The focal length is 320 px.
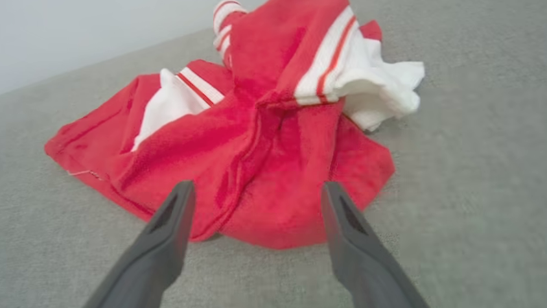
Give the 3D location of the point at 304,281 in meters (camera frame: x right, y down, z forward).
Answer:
(0.016, 0.065, 0.162)

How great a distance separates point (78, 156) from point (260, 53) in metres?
0.17

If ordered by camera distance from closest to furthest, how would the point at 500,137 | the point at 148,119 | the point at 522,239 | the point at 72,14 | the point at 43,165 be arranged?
the point at 522,239
the point at 500,137
the point at 148,119
the point at 43,165
the point at 72,14

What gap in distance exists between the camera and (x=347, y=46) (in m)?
0.19

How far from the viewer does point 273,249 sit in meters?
0.17

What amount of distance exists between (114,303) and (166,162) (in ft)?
0.47

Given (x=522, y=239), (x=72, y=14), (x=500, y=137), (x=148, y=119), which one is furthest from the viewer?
(x=72, y=14)

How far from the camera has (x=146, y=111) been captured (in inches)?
9.19

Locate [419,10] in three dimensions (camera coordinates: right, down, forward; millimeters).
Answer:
(130, -128, 291)

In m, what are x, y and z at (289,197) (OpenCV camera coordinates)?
(0.008, 0.022, 0.159)

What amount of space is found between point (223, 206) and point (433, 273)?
10.7cm

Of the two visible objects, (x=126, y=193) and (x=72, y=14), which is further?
(x=72, y=14)

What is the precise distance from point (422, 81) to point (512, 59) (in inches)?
2.42

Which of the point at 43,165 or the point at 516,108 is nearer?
the point at 516,108

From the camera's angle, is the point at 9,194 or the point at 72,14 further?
the point at 72,14

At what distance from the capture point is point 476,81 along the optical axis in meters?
0.22

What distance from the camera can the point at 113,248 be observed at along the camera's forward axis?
0.659ft

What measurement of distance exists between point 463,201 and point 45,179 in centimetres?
31.0

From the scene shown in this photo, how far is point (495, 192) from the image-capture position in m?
0.17

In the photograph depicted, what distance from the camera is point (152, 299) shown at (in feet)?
0.24

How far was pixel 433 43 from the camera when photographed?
253 mm

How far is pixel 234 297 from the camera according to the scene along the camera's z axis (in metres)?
0.17

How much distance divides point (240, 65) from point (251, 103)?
27mm
